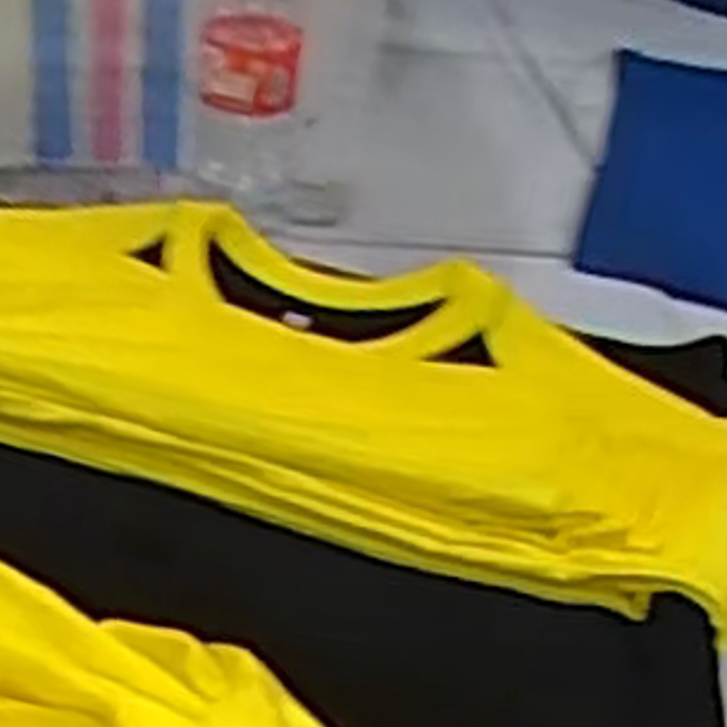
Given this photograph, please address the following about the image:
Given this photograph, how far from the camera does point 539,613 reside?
28.88 inches

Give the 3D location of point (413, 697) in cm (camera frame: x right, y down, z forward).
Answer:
(2.2, 14.7, 72.3)

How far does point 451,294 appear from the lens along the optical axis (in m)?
0.90

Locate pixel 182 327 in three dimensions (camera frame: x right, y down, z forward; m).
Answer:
(-0.095, -0.019, 0.861)

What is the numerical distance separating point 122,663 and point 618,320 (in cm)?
45.7

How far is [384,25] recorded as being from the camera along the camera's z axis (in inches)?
55.42

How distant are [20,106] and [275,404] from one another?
0.38m

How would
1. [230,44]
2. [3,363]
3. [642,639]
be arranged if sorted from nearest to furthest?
[642,639], [3,363], [230,44]

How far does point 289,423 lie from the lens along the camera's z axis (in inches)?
31.08

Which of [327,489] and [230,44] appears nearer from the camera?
[327,489]

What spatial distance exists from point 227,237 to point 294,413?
19.6 cm

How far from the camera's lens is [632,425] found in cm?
83.4

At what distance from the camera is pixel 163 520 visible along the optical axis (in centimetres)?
76.8

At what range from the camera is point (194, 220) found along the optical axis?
3.132 ft

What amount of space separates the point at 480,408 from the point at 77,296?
0.742ft

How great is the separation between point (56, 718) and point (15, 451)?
17.5 centimetres

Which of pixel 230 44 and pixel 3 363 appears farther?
pixel 230 44

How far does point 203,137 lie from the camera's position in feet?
3.69

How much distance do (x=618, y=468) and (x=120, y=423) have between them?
23.7 centimetres

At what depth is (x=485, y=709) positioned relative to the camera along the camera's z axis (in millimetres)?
718

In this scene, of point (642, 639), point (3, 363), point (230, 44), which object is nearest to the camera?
point (642, 639)

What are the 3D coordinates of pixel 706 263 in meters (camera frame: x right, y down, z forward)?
(0.261, -0.076, 1.297)
